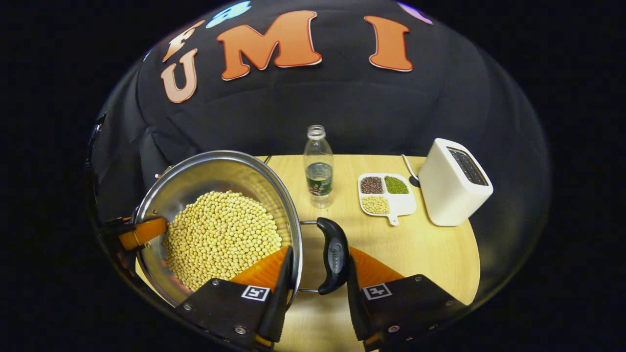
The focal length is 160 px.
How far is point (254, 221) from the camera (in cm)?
18.6
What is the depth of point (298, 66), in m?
0.36
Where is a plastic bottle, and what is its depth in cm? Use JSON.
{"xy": [318, 152], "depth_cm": 26.5}
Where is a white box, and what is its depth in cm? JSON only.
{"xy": [440, 182], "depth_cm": 27.0}
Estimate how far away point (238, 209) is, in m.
0.20
